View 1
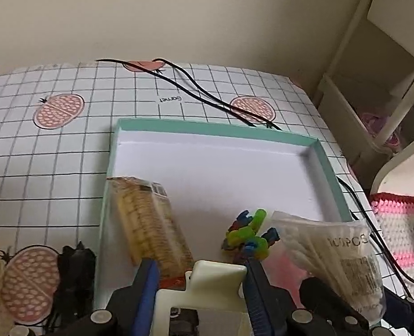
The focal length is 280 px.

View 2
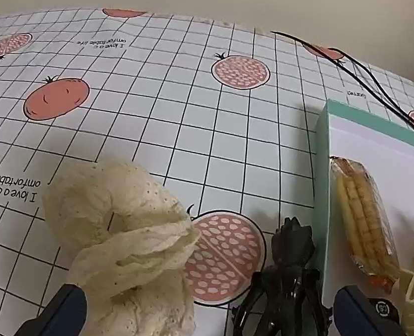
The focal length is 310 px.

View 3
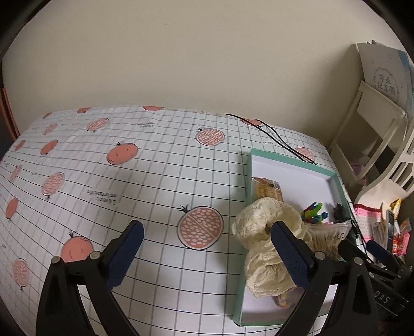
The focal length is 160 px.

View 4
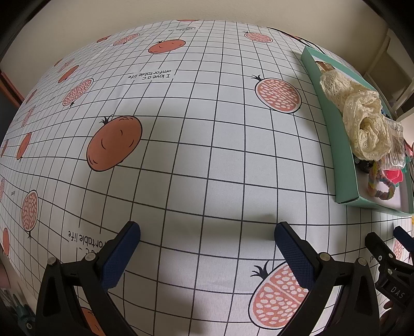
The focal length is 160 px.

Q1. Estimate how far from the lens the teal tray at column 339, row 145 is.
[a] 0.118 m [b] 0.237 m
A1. a

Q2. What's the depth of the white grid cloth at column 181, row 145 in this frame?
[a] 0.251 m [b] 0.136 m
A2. b

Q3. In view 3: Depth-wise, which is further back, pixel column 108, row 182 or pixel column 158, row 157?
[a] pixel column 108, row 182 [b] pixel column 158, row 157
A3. b

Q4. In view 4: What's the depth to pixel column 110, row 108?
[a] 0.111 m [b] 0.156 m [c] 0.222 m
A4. b

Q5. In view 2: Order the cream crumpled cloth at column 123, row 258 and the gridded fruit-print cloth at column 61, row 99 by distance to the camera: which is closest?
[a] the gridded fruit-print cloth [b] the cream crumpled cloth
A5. b

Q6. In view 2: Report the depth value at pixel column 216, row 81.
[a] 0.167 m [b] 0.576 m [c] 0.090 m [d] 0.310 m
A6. d

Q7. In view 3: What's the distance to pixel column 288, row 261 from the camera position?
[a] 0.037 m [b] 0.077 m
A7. b

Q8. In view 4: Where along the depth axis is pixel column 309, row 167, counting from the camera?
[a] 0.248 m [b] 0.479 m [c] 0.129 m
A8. c

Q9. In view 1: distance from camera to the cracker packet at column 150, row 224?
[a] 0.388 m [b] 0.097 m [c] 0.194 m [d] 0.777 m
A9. c

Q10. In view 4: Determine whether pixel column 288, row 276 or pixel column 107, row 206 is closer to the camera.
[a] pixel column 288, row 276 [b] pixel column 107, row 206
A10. a

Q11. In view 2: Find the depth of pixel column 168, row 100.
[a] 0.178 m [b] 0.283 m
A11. b

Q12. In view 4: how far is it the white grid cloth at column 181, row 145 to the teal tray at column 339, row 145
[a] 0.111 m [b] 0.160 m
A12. b

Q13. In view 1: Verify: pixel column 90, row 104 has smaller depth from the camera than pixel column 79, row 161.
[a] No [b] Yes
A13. a

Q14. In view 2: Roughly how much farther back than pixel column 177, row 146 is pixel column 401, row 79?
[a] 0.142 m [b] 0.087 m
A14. a

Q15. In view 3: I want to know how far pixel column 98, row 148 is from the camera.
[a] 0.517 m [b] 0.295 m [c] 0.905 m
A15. b

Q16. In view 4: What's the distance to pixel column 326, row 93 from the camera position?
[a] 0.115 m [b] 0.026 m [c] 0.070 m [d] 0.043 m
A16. a

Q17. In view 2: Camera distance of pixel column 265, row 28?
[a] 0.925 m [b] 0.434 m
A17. b

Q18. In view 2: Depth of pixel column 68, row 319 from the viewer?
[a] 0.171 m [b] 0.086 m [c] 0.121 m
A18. b

